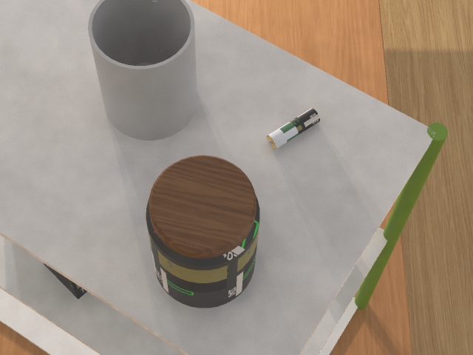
Prompt: Is distance camera to the spot at pixel (x=128, y=274) smaller than 1000 mm?
A) No
B) Yes
Response: B)

Prompt: Estimate depth: the battery at (x=293, y=128).
A) 767 mm
B) 422 mm
C) 232 mm
D) 128 mm
Response: A)

Prompt: How far is the jar at (x=203, y=231) located from the spot at pixel (x=52, y=338)?
A) 630 mm
B) 1056 mm
Response: A)

Prompt: Let me know the depth of the jar at (x=203, y=231).
A) 989 mm
B) 606 mm
C) 1613 mm
Response: B)

Prompt: Is distance camera to the spot at pixel (x=373, y=287) smaller than 2000 mm?
A) No
B) Yes
Response: B)

Prompt: Give me the range from the camera to the spot at pixel (x=239, y=106).
A) 461 mm
B) 1361 mm
C) 792 mm
D) 2338 mm
Response: C)

Prompt: Checking: how far is the spot at pixel (x=402, y=106) from my camera right now?
A) 2082 mm
B) 4542 mm
Response: A)

Prompt: Quick check: how far is the spot at pixel (x=239, y=106) from the battery at (x=293, y=128)?
A) 59 mm
B) 127 mm
Response: A)

